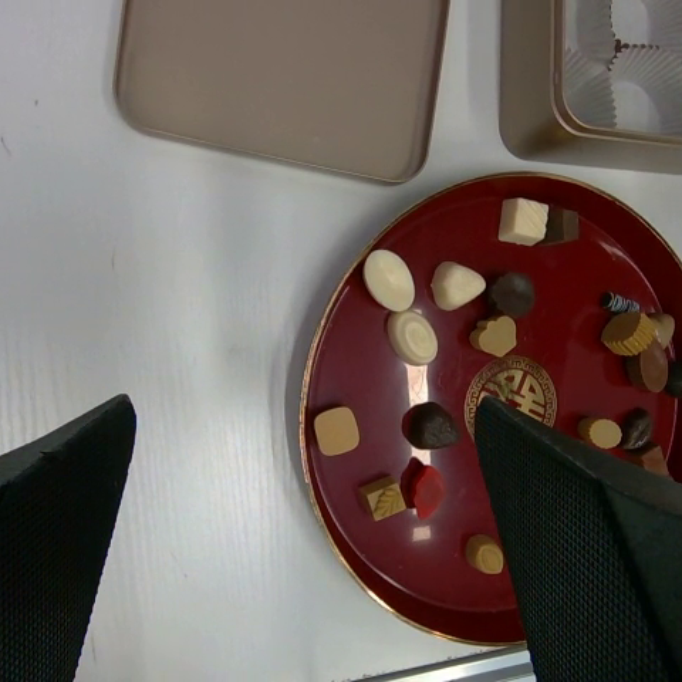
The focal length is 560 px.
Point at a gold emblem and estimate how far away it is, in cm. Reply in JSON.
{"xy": [512, 380], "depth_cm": 37.1}
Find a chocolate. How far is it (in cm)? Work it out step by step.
Position in the image: (512, 294)
Edge pixels: (512, 273), (512, 317)
Size in the image = 317 - 273 = 44 px
Actual size: about 2.8 cm
Distance = focal length * actual size / size in the image = 560 * 2.8 / 44 = 35.6 cm
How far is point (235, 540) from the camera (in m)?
0.334
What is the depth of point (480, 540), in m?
0.364
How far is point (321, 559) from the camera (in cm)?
34.8
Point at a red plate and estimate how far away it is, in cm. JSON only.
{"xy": [408, 561], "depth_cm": 35.8}
